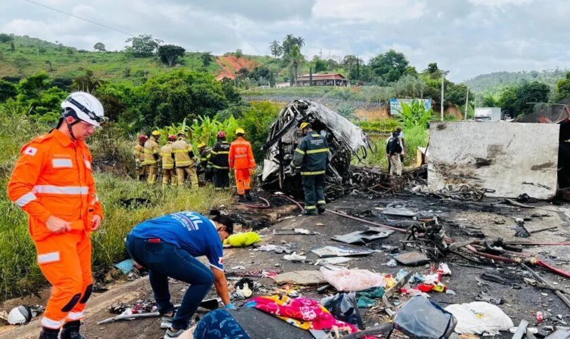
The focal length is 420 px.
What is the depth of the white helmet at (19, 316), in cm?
450.4
